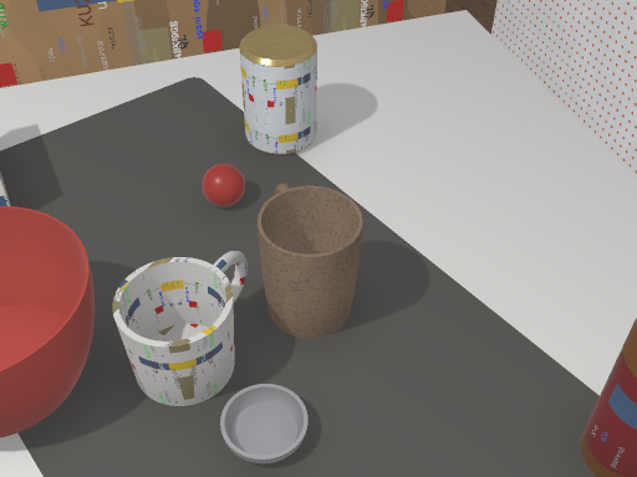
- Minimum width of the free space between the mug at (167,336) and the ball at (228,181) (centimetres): 10.4
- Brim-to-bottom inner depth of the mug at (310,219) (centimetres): 9.5
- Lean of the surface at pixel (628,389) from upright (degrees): 0
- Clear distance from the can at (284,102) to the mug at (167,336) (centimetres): 18.9
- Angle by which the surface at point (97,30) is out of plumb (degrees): 0
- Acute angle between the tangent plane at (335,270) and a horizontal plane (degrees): 89
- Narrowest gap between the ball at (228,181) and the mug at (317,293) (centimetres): 6.3
